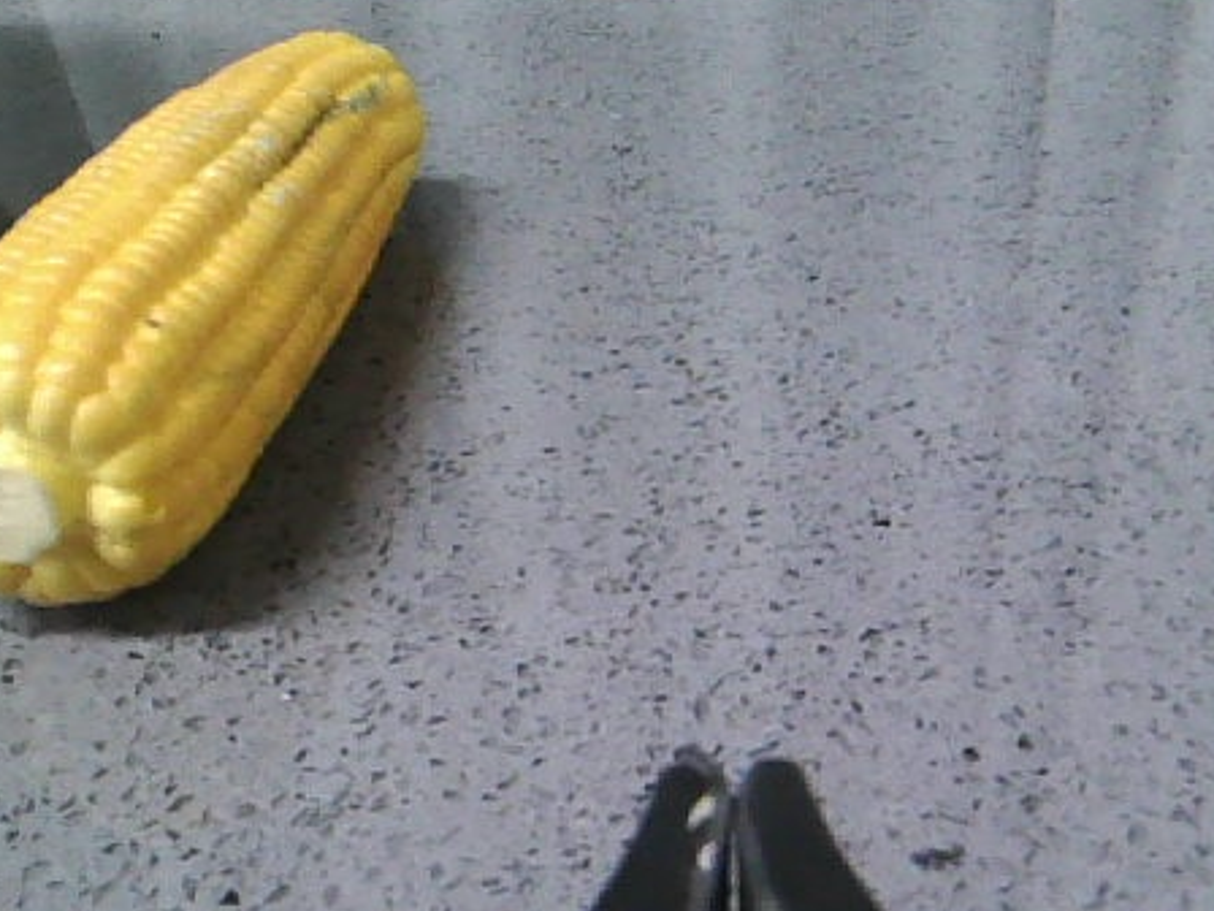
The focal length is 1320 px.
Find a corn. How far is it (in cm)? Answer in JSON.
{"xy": [82, 399], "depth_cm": 17.2}
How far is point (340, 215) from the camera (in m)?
0.235
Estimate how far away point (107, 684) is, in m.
0.187
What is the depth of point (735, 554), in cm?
20.7
